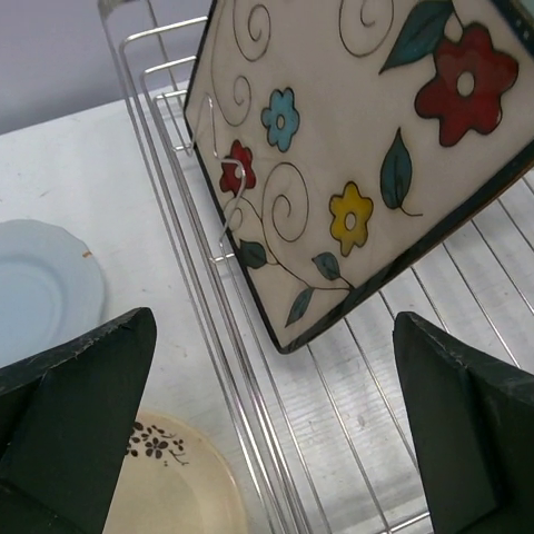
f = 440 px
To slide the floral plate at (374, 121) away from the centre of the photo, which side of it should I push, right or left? left
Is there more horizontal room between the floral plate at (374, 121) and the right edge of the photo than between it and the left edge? no
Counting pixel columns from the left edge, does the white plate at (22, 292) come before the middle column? yes
